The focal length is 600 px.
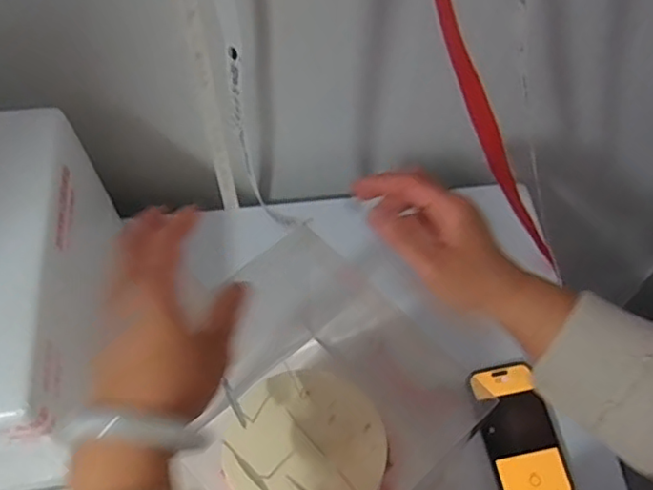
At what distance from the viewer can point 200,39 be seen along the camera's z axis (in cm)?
59.0

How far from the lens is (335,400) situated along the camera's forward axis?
1.826 feet

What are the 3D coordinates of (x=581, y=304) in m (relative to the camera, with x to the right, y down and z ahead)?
(0.185, 0.044, 0.425)

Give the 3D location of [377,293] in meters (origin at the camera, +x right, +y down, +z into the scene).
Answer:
(0.059, 0.057, 0.681)

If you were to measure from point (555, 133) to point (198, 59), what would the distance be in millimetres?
471

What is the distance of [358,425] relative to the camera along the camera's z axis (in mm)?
543

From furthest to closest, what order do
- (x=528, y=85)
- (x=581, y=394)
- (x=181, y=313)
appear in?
(x=528, y=85) → (x=581, y=394) → (x=181, y=313)

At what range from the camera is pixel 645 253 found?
42.98 inches

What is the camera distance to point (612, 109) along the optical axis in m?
0.816

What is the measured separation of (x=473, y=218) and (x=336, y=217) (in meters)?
0.269

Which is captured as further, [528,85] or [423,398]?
[528,85]

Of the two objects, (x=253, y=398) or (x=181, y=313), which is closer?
(x=181, y=313)

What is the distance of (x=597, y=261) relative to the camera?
1.047m

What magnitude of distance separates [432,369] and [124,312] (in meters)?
0.398

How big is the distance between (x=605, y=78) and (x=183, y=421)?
692 millimetres

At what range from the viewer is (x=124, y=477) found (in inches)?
11.10

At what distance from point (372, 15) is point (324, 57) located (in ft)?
0.242

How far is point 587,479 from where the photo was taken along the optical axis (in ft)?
1.921

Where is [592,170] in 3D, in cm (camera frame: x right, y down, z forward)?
(38.9, -10.4, 88.8)

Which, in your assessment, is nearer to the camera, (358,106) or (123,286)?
(123,286)

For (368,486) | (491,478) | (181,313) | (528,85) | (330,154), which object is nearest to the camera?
(181,313)

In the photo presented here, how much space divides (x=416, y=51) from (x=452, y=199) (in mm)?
328

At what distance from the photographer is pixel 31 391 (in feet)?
1.541
